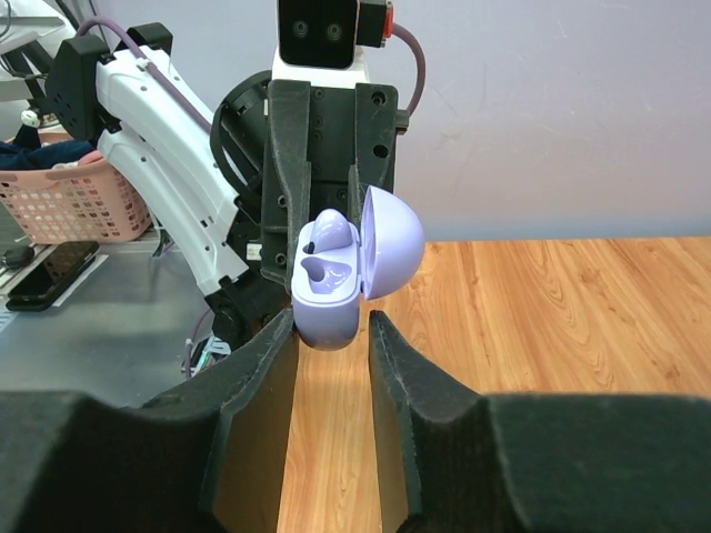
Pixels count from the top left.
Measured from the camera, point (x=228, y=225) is 15 in away.
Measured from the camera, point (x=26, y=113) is 32 in away.
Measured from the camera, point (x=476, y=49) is 24 in away.
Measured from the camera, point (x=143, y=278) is 29 in away.
